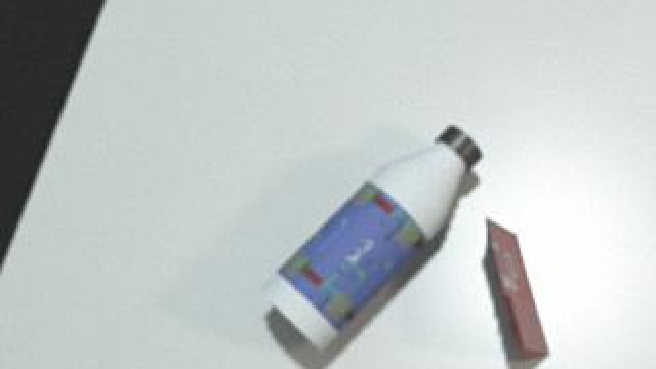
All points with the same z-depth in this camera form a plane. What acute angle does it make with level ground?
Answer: Approximately 24 degrees.
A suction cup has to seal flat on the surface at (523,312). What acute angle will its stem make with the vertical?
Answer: Approximately 67 degrees.
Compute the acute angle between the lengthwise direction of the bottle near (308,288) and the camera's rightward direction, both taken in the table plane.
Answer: Approximately 44 degrees.
